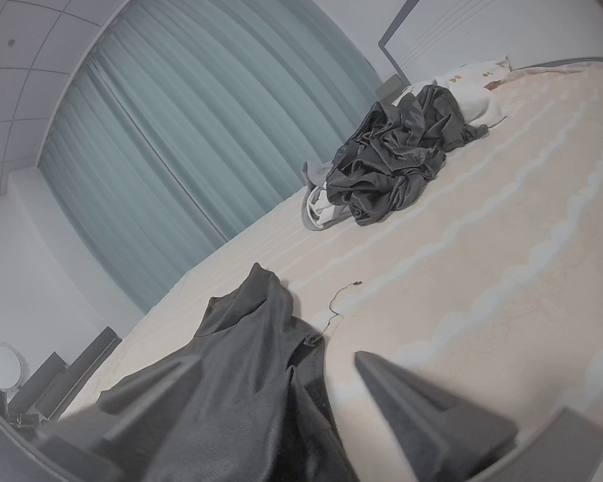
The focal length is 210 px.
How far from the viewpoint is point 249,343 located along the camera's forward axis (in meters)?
0.203

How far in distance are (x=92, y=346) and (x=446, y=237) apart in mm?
2679

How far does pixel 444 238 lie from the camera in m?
0.170

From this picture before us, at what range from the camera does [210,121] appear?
53.21 inches

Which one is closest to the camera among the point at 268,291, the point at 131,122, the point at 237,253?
the point at 268,291

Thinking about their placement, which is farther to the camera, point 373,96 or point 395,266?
point 373,96

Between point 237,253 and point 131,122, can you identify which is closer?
point 237,253

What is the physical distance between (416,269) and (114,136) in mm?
2315

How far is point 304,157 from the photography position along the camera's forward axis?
147.0cm

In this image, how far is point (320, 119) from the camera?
139.2cm

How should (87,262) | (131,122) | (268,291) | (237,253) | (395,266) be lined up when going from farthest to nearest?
(87,262), (131,122), (237,253), (268,291), (395,266)

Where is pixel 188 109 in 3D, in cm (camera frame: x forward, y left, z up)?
(130.0, 84.1, 104.0)

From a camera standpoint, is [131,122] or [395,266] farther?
[131,122]

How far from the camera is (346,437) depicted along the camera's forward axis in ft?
0.280

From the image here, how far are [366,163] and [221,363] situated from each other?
0.319m

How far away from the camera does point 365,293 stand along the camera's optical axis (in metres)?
0.179

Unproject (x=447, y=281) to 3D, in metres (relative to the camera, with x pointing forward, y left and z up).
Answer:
(0.134, -0.107, -0.028)

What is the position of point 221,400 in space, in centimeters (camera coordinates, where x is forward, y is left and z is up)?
(14.7, 6.9, -14.5)

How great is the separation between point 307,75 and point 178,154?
1.156 meters

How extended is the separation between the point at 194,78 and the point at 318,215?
1682mm

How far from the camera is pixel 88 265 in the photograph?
160.0 cm

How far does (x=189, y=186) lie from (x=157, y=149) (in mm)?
440

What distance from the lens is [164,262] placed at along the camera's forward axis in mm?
1761
